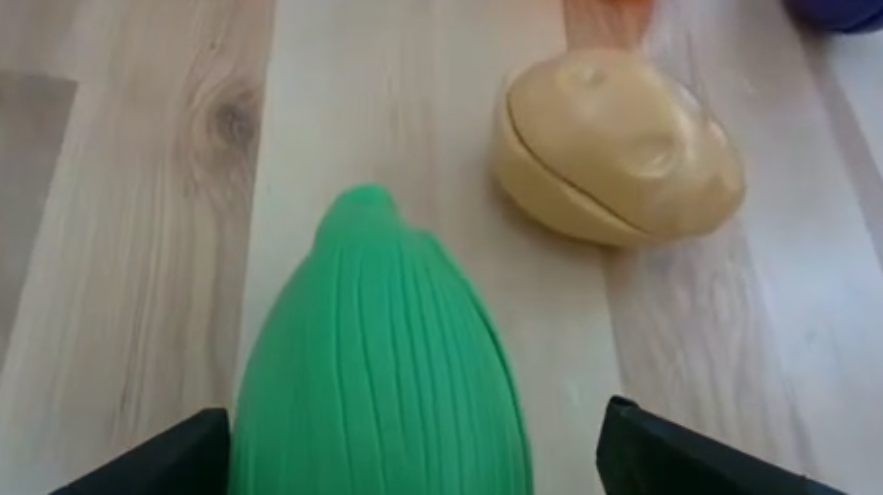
fingertips to the ribbed green corn cob at (382, 463):
23 millimeters.
